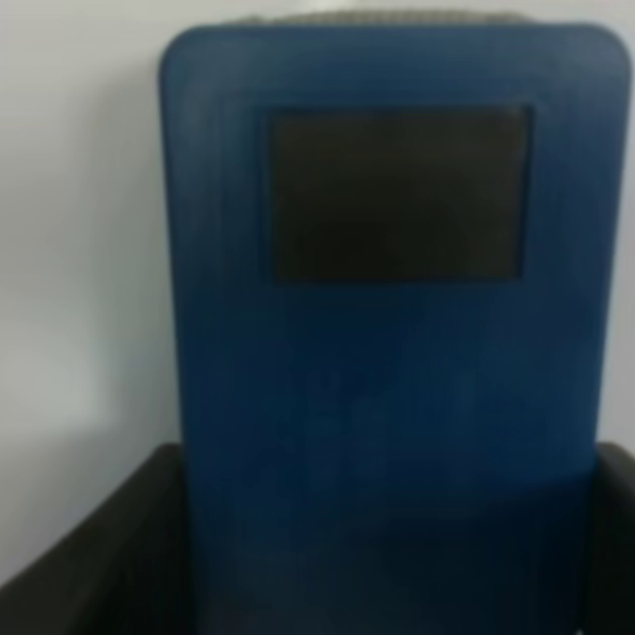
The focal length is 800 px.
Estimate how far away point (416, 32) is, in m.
0.088
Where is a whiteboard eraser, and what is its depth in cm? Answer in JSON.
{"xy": [396, 344], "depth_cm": 9.7}
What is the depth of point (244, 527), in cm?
10.3
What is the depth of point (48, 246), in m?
0.125
